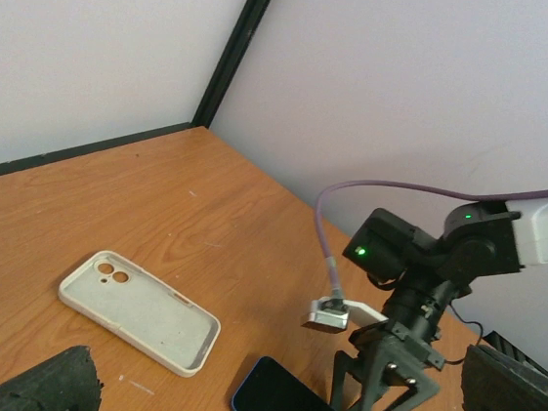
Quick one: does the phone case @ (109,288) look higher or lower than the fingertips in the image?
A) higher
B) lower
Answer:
A
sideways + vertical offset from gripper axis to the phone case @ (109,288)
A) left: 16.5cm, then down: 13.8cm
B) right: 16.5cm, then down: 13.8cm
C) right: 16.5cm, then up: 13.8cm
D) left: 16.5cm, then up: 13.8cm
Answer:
A
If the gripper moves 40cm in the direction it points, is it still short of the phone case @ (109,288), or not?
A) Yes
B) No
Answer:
B
